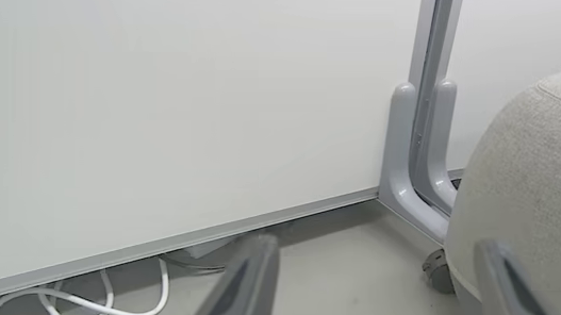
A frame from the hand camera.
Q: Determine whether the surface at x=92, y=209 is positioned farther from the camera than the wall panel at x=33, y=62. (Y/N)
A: Y
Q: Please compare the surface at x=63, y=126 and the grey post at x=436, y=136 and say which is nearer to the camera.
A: I'd say the surface at x=63, y=126.
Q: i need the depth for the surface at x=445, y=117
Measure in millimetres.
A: Roughly 769 mm from the viewpoint.
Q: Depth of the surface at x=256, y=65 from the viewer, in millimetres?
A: Depth: 608 mm.
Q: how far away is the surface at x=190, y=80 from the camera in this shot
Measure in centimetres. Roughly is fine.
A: Roughly 58 cm.
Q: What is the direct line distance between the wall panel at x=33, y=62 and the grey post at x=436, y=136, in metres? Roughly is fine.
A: The distance is about 0.52 m.
